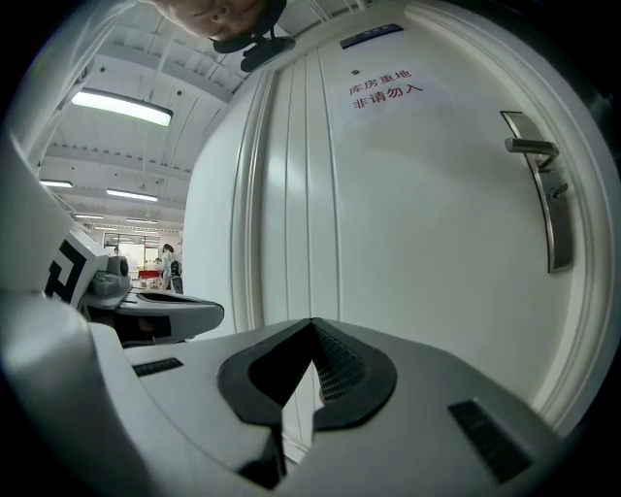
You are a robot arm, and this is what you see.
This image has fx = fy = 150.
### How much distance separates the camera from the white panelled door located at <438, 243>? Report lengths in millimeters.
Looks like 207 millimeters.

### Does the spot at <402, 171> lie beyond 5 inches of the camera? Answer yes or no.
yes

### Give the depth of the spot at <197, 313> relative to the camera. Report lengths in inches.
Maybe 5.2 inches.

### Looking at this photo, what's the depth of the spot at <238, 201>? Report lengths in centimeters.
That's 51.3 centimeters.

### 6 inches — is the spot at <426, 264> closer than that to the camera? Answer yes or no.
no

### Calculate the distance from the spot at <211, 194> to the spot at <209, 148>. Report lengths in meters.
approx 0.716 meters

